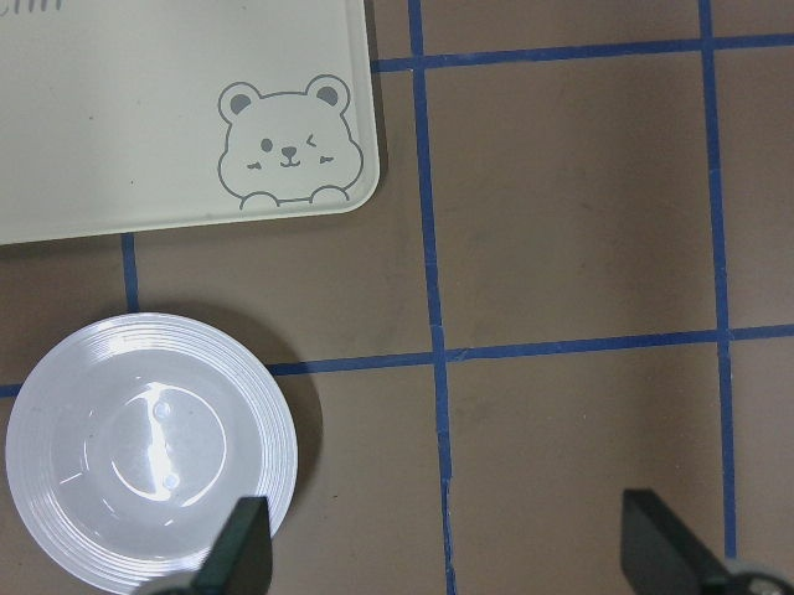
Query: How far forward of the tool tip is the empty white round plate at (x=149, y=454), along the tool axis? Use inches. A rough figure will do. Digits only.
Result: 12
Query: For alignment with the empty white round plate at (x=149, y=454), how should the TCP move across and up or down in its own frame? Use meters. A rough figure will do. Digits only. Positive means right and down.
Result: [-0.22, 0.10]
